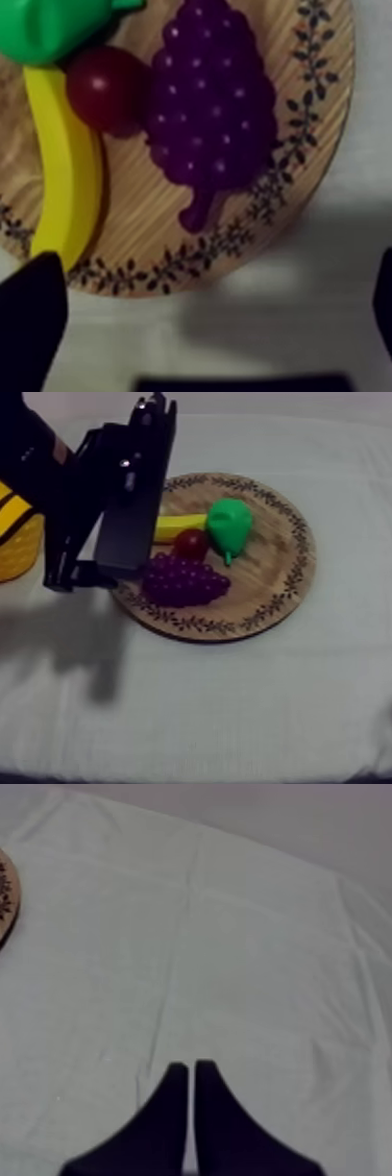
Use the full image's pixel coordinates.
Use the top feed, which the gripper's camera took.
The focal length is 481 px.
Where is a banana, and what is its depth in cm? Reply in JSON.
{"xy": [69, 172], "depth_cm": 28.3}
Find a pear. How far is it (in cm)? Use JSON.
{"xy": [47, 12], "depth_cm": 25.8}
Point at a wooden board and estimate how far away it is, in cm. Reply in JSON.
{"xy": [319, 24], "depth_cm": 25.7}
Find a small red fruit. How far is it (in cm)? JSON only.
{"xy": [106, 88], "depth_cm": 26.5}
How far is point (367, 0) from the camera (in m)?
0.256
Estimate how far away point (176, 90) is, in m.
0.242
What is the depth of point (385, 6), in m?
0.254
